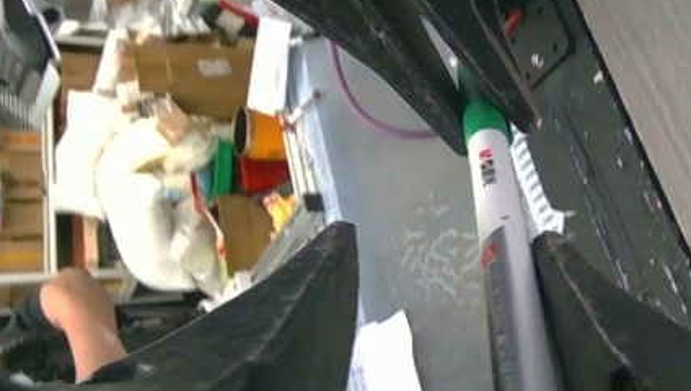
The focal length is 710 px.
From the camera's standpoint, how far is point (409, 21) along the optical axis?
7.13 inches

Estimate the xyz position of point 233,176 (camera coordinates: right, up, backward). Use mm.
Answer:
(-490, 89, -3323)

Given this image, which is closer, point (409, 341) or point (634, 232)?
point (634, 232)

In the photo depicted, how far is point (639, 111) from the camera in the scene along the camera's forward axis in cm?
49.0

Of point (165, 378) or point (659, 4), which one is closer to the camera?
point (165, 378)

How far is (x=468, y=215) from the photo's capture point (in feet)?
2.242

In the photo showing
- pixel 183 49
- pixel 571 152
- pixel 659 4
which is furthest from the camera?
pixel 183 49

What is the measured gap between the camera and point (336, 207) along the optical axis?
955 mm

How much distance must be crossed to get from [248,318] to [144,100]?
326.2cm

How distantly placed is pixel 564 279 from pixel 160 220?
10.759 feet

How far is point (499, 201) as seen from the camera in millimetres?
144

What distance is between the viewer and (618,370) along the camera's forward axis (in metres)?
0.071

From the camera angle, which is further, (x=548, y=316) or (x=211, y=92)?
(x=211, y=92)

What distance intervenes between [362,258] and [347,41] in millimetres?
735

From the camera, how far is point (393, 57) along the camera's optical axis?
0.549 ft

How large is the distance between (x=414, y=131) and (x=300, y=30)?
344 millimetres

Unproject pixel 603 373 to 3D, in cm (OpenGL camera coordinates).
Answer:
(2.6, -1.8, -7.0)

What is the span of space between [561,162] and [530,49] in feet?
0.338

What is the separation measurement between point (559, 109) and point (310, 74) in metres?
0.519

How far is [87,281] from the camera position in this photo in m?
1.188

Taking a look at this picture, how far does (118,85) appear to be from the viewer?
333.8 cm

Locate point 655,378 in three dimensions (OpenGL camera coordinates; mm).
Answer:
(31, -18, -67)

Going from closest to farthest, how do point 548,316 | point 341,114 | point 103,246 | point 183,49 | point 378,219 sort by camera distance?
point 548,316, point 378,219, point 341,114, point 183,49, point 103,246
